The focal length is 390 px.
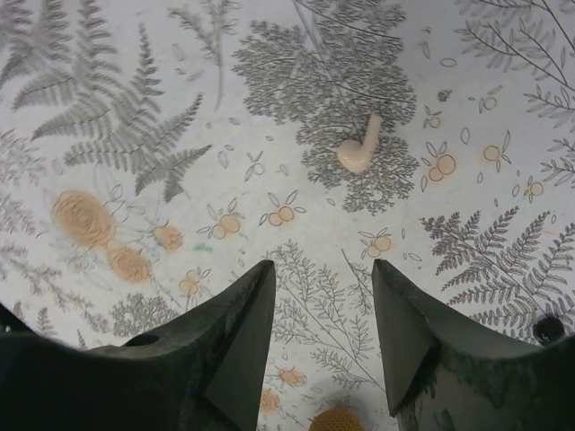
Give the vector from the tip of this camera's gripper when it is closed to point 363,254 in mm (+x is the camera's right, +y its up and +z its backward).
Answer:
(33, -4, -90)

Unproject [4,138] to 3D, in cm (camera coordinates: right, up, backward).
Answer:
(-17.0, 4.6, -25.0)

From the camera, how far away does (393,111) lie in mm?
199

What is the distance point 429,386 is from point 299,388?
0.256 m

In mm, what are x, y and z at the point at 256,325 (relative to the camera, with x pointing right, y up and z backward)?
(-8, -31, -110)

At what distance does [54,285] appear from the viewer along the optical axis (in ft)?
0.970

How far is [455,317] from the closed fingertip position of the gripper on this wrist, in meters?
0.068

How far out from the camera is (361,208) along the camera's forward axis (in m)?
0.226

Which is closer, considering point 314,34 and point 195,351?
point 195,351

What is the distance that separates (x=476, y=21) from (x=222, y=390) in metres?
0.189

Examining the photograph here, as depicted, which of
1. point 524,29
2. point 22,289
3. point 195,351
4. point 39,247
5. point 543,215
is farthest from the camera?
point 22,289

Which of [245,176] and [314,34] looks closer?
[314,34]

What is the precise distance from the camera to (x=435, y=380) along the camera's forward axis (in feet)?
0.199

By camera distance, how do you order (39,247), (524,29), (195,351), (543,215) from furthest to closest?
(39,247), (543,215), (524,29), (195,351)

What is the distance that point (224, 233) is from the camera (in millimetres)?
250

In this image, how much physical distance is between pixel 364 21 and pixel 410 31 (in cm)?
2.3

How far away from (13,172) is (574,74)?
0.324 meters

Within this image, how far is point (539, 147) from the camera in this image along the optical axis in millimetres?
192

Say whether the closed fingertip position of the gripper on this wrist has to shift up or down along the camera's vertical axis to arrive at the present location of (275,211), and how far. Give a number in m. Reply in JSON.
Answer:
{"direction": "up", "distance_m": 0.022}

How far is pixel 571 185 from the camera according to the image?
0.197 meters

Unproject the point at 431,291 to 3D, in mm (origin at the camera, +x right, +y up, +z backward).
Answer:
(93, -49, -241)

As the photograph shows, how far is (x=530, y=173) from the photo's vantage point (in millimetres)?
199

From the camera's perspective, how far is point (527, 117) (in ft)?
0.615

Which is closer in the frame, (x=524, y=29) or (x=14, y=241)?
(x=524, y=29)

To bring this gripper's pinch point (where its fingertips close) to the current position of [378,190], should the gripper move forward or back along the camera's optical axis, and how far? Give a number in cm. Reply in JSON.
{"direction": "forward", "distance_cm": 7.1}

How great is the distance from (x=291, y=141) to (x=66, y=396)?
189mm

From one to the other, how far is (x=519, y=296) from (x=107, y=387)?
25.2 cm
